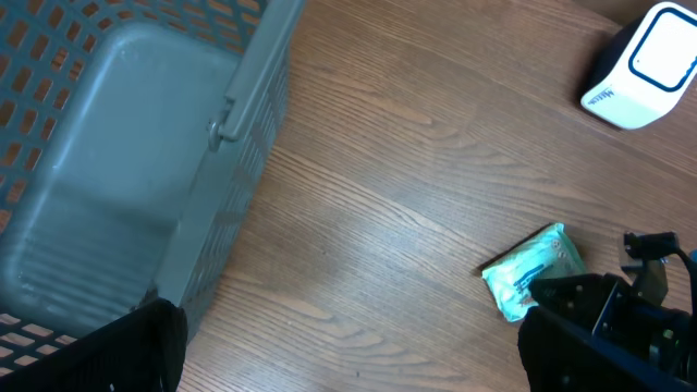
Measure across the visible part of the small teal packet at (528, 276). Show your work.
Real size ≈ 12.4 cm
Edges: (496, 299), (573, 244)
Size in the image = √((573 − 496)² + (299 − 244)²) = 95 px
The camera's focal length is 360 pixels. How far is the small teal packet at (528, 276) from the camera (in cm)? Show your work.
Depth = focal length × real size / size in the image = 360 × 12.4 / 95 = 47.0 cm
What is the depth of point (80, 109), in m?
0.426
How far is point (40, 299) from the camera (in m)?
0.402
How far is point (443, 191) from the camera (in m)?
0.462
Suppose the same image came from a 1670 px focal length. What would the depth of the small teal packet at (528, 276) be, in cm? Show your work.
Depth = focal length × real size / size in the image = 1670 × 12.4 / 95 = 218.0 cm
